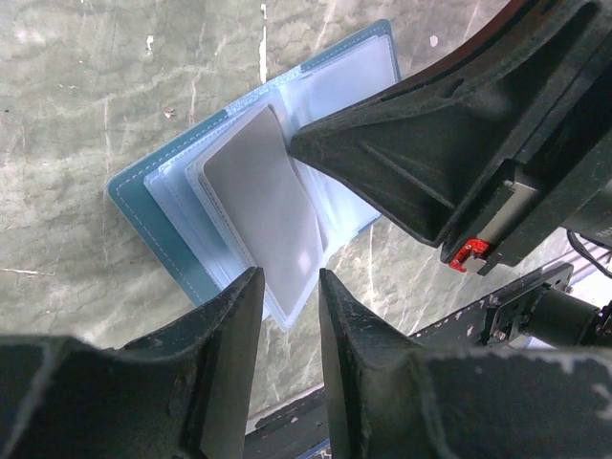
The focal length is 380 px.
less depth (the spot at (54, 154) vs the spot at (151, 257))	the spot at (54, 154)
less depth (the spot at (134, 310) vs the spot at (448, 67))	the spot at (448, 67)
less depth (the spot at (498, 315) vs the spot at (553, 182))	the spot at (553, 182)
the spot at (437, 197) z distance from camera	0.145 m
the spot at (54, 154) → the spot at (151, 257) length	0.055 m
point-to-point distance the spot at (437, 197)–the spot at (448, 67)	0.047 m
